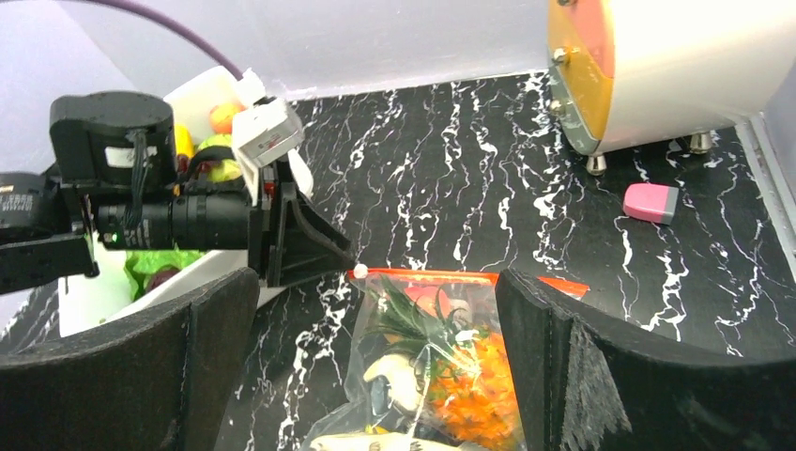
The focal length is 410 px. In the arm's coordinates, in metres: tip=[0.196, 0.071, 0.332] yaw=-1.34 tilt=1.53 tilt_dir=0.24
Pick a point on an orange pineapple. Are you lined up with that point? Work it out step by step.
Orange pineapple: pixel (471, 399)
Going straight down, the gripper lands at: (466, 417)
Error right in the picture ≈ 0.006 m
Error up in the picture ≈ 0.011 m
Picture right, in the arm's axes = (cos(yaw), sin(yaw)) = (cos(-1.34), sin(-1.34)) = (0.229, -0.973)
Picture up, in the arm's axes = (-sin(yaw), cos(yaw)) = (0.973, 0.229)
Move = error right × picture right + error up × picture up = 0.006 × (0.229, -0.973) + 0.011 × (0.973, 0.229) = (0.012, -0.003) m
Goal = tip + move = (0.196, 0.071) + (0.012, -0.003) = (0.208, 0.068) m
Distance to move = √(0.012² + (-0.003)²) = 0.012 m
Lined up (within 0.02 m)? 0.012 < 0.02, so yes
